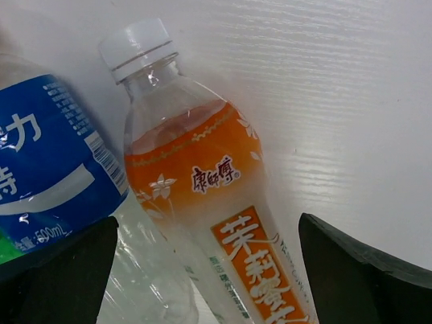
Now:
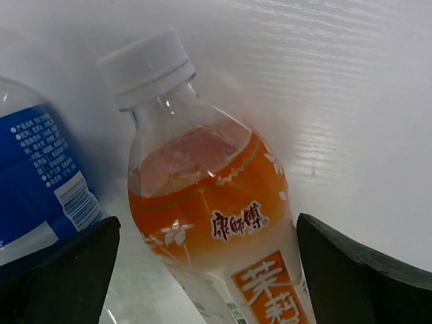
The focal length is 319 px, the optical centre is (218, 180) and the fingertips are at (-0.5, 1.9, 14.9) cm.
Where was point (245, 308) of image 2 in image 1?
[226, 263]
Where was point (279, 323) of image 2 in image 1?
[260, 282]
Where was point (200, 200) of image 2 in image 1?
[180, 155]
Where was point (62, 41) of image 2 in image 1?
[72, 28]
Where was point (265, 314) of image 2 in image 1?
[246, 271]
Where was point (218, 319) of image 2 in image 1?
[205, 279]
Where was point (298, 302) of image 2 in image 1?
[277, 262]
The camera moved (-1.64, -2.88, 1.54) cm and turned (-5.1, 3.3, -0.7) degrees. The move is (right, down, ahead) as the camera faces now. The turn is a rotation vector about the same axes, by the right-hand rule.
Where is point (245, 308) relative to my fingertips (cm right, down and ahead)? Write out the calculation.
Same point in image 1: (226, 263)
Lens distortion: small
Corrected for the turn = (226, 263) rotated by (5.1, -3.3, 0.7) degrees = (207, 233)
Parallax in y = 233 − 308 = -75 px
Pixels from centre = 233 − 180 = 53 px
Depth = (focal length × move down − pixels from centre × move ahead) ÷ parallax = (319 × (-2.88) − 53 × 1.54) ÷ (-75) = (-918.72 − 81.62) ÷ (-75) = -1000.34 ÷ (-75) = 13.3 cm
Right of the camera = (x − centre x) × depth ÷ focal length = (245 − 218) × 13.3 ÷ 319 = 1.1 cm
Down from the camera = (y − centre y) × depth ÷ focal length = (308 − 180) × 13.3 ÷ 319 = 5.3 cm
Offset = (right, down, depth) − fingertips = (1.1, 5.3, 13.3) − (-0.5, 1.9, 14.9) = (1.6, 3.4, -1.6) cm
Would the fingertips close on that exact spot? maybe
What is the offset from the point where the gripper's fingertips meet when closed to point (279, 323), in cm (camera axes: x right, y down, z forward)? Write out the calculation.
Same point in image 1: (260, 282)
Lens distortion: small
Corrected for the turn = (260, 282) rotated by (5.1, -3.3, 0.7) degrees = (240, 251)
Parallax in y = 251 − 323 = -72 px
Pixels from centre = 251 − 180 = 71 px
Depth = (focal length × move down − pixels from centre × move ahead) ÷ parallax = (319 × (-2.88) − 71 × 1.54) ÷ (-72) = (-918.72 − 109.34) ÷ (-72) = -1028.06 ÷ (-72) = 14.3 cm
Right of the camera = (x − centre x) × depth ÷ focal length = (279 − 218) × 14.3 ÷ 319 = 2.7 cm
Down from the camera = (y − centre y) × depth ÷ focal length = (323 − 180) × 14.3 ÷ 319 = 6.4 cm
Offset = (right, down, depth) − fingertips = (2.7, 6.4, 14.3) − (-0.5, 1.9, 14.9) = (3.2, 4.5, -0.6) cm
Would the fingertips close on that exact spot? no
